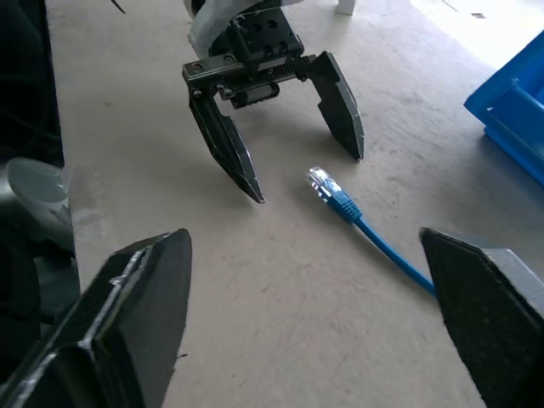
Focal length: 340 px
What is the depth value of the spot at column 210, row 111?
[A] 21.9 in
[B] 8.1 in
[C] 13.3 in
[B]
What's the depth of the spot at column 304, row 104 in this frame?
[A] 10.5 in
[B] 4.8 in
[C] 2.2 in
[A]
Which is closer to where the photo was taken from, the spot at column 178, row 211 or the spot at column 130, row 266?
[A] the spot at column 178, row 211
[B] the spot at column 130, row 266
[B]
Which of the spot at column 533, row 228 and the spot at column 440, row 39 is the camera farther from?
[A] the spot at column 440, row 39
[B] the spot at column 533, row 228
[A]
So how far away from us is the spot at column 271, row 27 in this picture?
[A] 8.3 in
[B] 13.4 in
[A]
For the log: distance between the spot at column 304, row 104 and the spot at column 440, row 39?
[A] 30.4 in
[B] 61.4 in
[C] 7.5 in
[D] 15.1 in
[C]
